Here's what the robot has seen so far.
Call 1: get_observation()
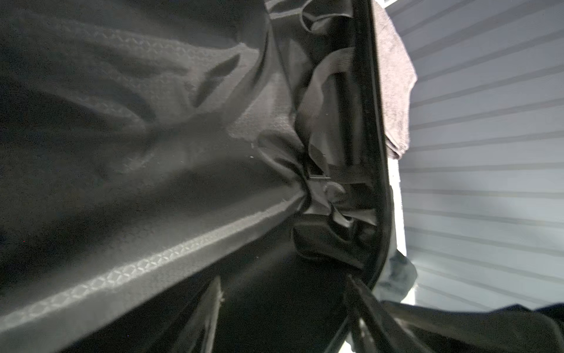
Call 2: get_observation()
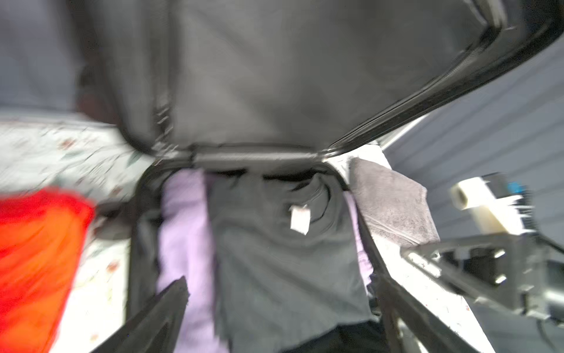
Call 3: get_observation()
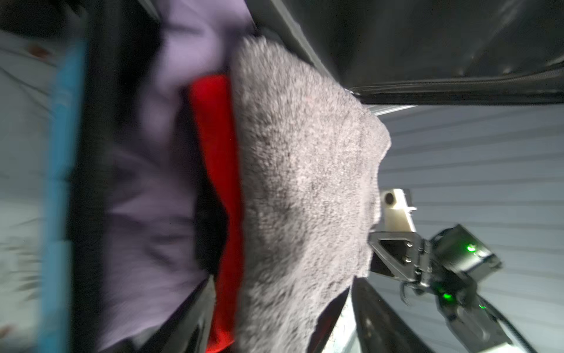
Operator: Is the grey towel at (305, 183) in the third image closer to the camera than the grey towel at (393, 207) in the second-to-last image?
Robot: Yes.
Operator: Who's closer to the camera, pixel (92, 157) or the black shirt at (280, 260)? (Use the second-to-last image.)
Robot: black shirt at (280, 260)
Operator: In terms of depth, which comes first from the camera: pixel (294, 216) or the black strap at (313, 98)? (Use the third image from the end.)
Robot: black strap at (313, 98)
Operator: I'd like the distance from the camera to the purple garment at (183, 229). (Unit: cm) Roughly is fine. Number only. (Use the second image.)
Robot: 24
